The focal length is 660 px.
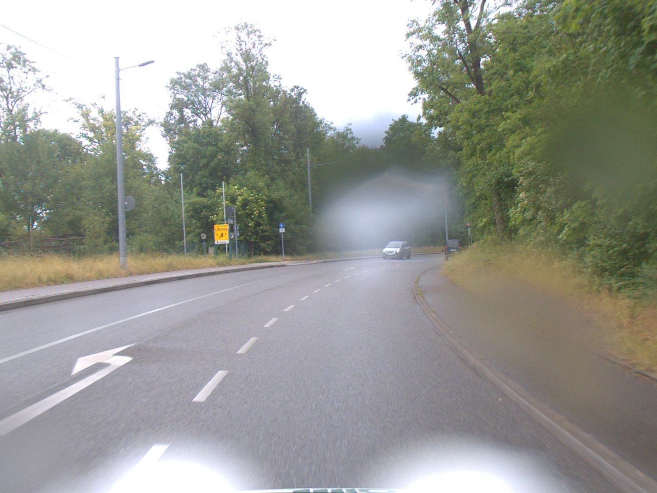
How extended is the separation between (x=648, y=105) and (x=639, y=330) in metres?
2.98

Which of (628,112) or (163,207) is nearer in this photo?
(628,112)

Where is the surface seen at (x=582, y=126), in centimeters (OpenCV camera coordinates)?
(552, -249, 1460)

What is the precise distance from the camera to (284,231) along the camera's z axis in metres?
52.1

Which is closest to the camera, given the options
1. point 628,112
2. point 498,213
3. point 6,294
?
point 628,112

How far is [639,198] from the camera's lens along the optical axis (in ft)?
32.0

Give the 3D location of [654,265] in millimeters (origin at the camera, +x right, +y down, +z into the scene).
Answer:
(4296, 240, 8869)

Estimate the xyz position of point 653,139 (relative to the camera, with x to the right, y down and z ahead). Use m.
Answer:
(4.60, -1.45, 9.50)

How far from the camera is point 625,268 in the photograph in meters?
11.0

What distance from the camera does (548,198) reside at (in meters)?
14.2

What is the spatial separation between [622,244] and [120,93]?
79.1 feet

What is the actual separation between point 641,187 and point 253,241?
149ft

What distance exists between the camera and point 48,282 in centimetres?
2238

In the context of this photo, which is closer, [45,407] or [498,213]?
[45,407]

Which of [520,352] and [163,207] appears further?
[163,207]

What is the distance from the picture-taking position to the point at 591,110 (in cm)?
1259

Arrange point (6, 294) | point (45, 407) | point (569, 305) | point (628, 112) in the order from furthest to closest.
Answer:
point (6, 294) > point (569, 305) > point (628, 112) > point (45, 407)

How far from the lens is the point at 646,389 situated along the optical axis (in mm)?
6299

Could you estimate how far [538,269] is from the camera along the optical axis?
14.5 m

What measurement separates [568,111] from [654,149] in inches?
206

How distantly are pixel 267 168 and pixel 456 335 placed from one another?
54928mm

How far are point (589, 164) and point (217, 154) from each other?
58.0 meters

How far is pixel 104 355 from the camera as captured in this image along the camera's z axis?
29.0 ft
